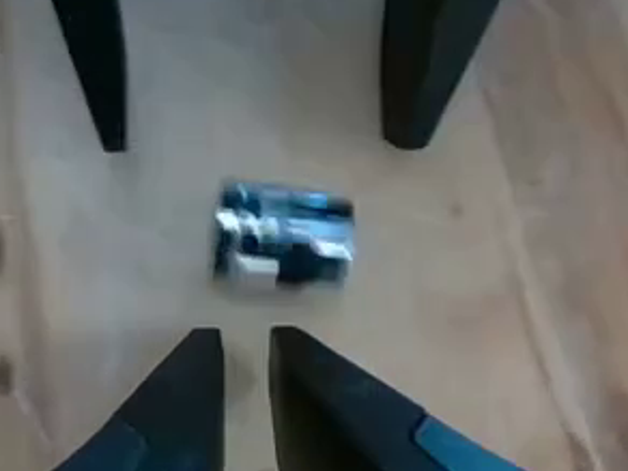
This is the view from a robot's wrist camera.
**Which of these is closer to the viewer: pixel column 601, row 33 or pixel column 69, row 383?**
pixel column 69, row 383

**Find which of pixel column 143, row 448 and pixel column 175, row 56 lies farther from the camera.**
pixel column 175, row 56

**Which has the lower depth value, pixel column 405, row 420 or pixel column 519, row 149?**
pixel column 405, row 420

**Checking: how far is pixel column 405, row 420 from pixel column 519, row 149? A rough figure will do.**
approximately 7 centimeters

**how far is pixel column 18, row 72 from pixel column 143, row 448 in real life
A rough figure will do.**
approximately 8 centimeters

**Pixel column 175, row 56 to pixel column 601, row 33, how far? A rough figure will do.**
approximately 8 centimeters

